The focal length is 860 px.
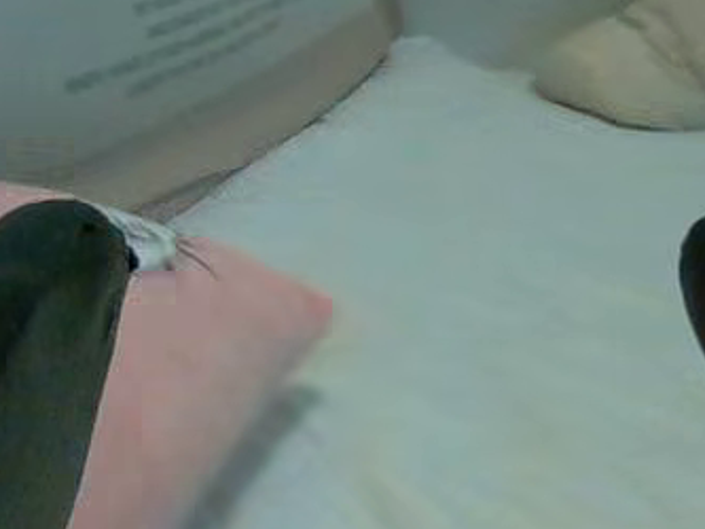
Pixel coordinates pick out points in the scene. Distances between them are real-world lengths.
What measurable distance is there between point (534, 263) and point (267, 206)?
0.23 meters

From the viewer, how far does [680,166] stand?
0.90m

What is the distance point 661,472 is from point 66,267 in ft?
1.50

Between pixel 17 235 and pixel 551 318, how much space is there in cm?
55.7

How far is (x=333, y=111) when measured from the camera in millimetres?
961

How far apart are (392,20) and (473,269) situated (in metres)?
0.65

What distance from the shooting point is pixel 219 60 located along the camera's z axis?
0.76 m

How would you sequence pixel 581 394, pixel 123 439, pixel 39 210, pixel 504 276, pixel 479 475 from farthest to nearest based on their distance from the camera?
pixel 504 276
pixel 581 394
pixel 479 475
pixel 123 439
pixel 39 210

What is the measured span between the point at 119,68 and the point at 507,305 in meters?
0.33

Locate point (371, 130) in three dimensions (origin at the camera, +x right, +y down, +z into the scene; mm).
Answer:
(19, -145, 917)

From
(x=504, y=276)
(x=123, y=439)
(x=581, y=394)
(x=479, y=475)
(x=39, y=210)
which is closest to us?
(x=39, y=210)

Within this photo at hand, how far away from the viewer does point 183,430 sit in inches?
13.20

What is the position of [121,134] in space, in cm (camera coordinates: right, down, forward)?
(-17.5, -9.9, 64.5)

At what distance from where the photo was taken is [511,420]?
1.672ft

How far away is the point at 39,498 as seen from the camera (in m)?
0.08

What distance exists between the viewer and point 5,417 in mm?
69

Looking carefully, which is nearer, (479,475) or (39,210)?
(39,210)

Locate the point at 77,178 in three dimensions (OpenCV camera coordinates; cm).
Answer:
(-19.5, -6.1, 60.3)

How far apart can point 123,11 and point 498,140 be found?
17.55 inches

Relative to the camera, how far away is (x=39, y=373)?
0.08 metres

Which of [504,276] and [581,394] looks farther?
[504,276]

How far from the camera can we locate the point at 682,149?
0.95 m

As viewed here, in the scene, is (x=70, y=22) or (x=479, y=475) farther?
(x=70, y=22)
